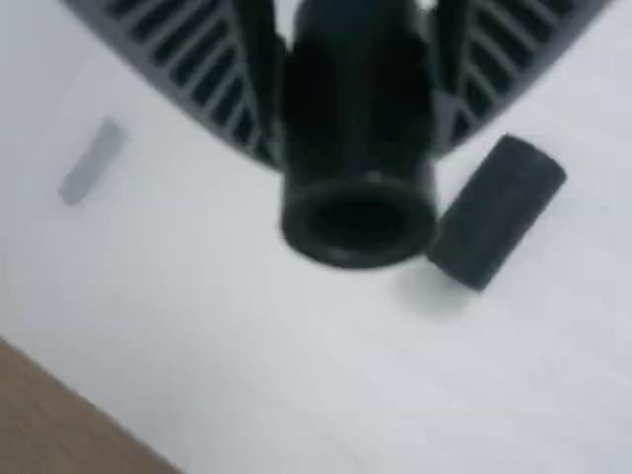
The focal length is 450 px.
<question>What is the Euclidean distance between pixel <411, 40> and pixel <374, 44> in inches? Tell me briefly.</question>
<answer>About 0.3 inches apart.</answer>
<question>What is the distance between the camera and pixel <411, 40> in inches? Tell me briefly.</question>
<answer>3.6 inches from the camera.</answer>
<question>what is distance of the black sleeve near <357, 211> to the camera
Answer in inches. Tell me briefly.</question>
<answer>About 3.6 inches.</answer>
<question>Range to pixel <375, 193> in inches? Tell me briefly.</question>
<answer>About 3.2 inches.</answer>
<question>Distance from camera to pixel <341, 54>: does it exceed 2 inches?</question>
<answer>Yes.</answer>
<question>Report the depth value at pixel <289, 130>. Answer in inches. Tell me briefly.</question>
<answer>Maybe 3.6 inches.</answer>
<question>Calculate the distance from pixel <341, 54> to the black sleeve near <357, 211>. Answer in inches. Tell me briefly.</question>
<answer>Roughly 1.2 inches.</answer>
